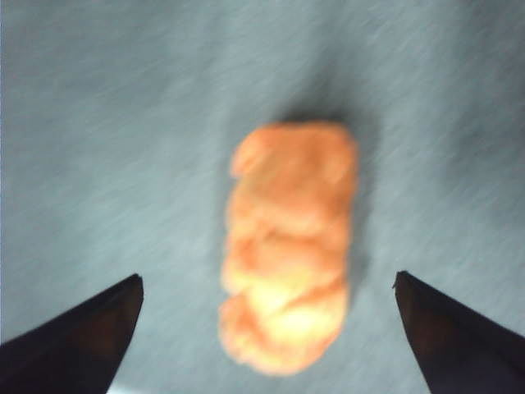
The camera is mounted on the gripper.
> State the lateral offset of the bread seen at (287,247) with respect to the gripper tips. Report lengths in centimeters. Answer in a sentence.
The lateral shift required before the jaws line up with the bread seen at (287,247) is 0.7 centimetres right.
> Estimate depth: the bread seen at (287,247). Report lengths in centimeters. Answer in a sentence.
From the lens, the bread seen at (287,247) is about 16.4 centimetres away.
